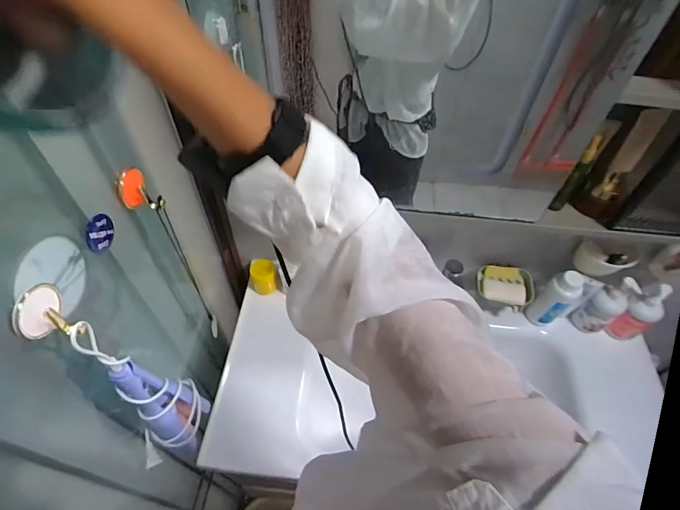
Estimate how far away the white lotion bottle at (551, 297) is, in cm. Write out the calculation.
Edges: (581, 274), (532, 323)
Actual size: about 16.6 cm
Apparent size = sqrt((581 - 532)^2 + (323 - 274)^2) = 69 px
Focal length: about 400 px
Distance = focal length * actual size / apparent size = 400 * 16.6 / 69 = 96.2 cm
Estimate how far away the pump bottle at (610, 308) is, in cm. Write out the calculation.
Edges: (576, 328), (636, 281)
Actual size: about 18.1 cm
Apparent size = sqrt((636 - 576)^2 + (328 - 281)^2) = 76 px
Distance = focal length * actual size / apparent size = 400 * 18.1 / 76 = 95.3 cm
